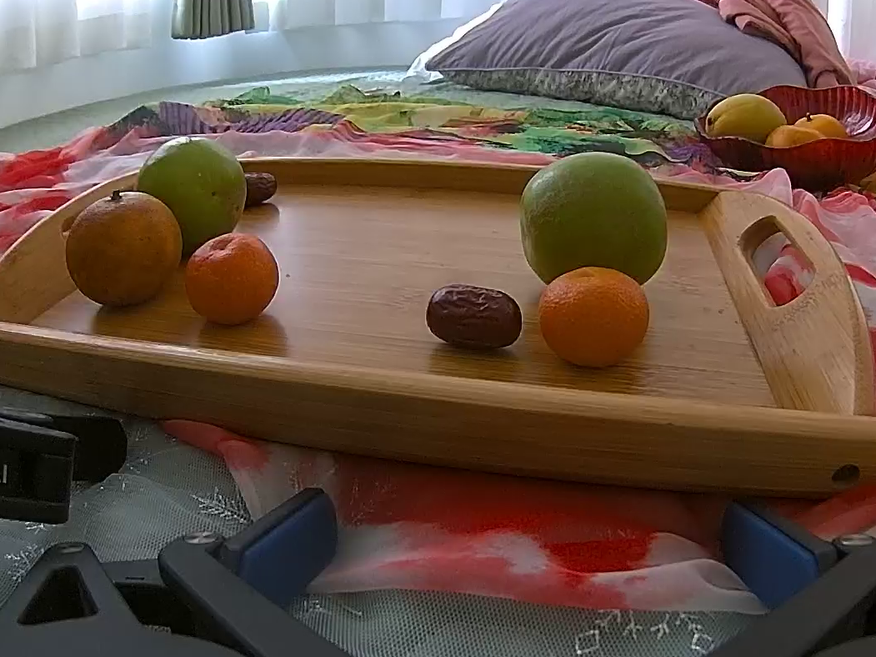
Can you tell me if the date is too wide for a gripper that opens to 2 inches?
=> No.
What 3D move in camera directions (left/right, up/down, forward/back) takes the date at <474, 317> to the position of the tray at <406, 398>? Answer in inches.
=> 0.5 inches to the left, 0.9 inches down and 1.8 inches back.
